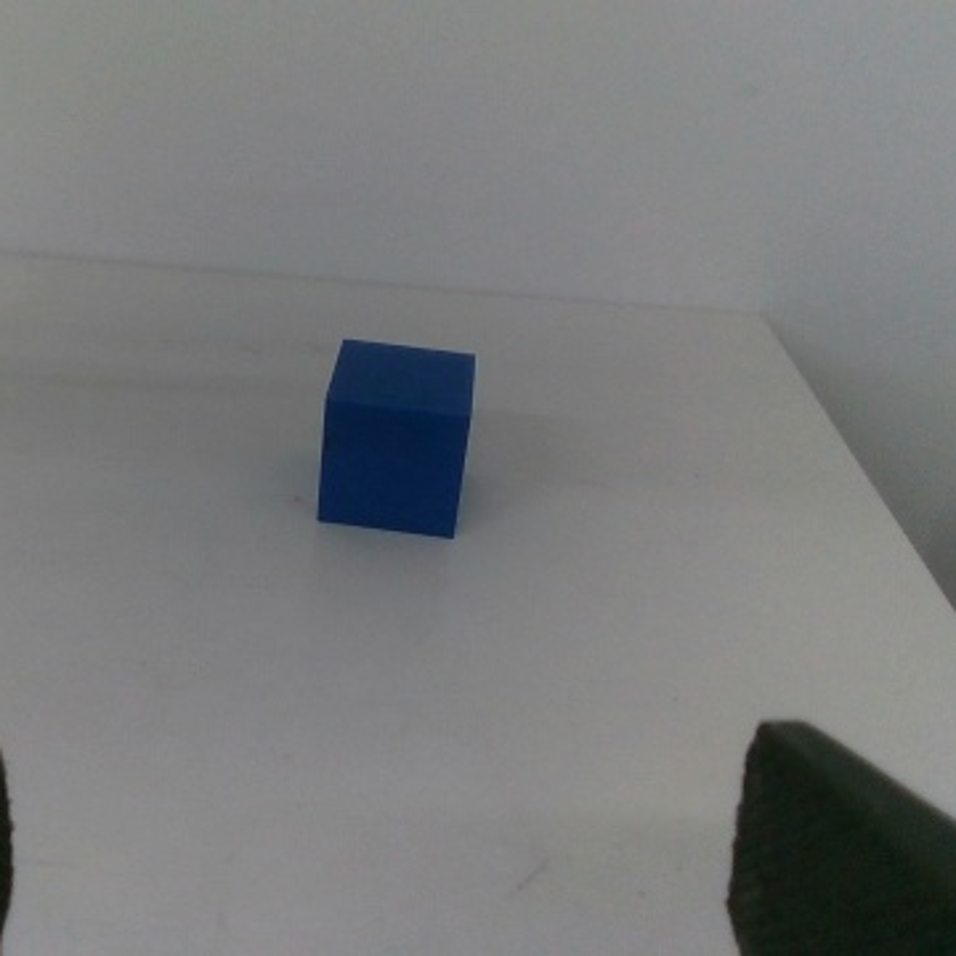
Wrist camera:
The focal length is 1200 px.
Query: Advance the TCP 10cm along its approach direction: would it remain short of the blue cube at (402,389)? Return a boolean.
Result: True
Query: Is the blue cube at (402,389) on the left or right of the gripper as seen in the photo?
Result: right
